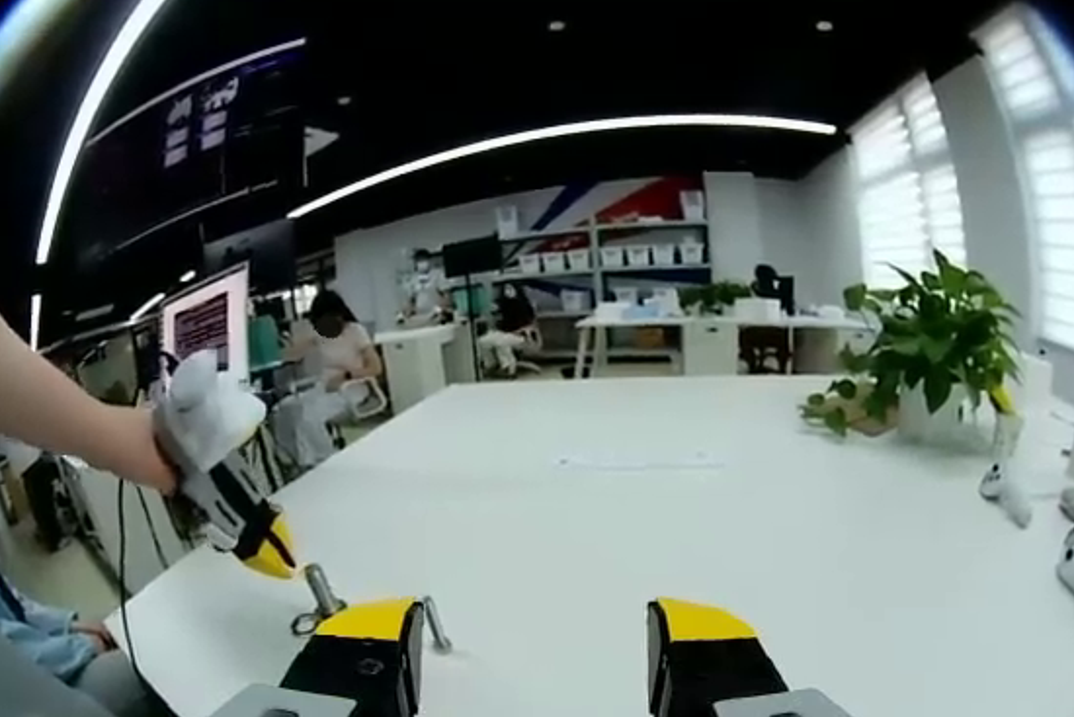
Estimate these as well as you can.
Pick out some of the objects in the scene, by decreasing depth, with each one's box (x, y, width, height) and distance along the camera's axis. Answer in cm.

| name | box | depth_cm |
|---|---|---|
| white storage bin | [560, 289, 32, 24] | 560.6 |
| white storage bin | [496, 205, 23, 33] | 551.1 |
| white storage bin | [599, 246, 26, 22] | 525.3 |
| white storage bin | [627, 244, 23, 24] | 513.9 |
| white storage bin | [680, 240, 25, 26] | 485.7 |
| white storage bin | [680, 190, 25, 33] | 463.3 |
| computer monitor | [441, 236, 61, 43] | 410.2 |
| white desk | [375, 322, 101, 90] | 376.3 |
| green potted plant | [680, 281, 70, 34] | 317.0 |
| white desk | [574, 315, 299, 64] | 284.9 |
| computer monitor | [160, 268, 90, 117] | 64.4 |

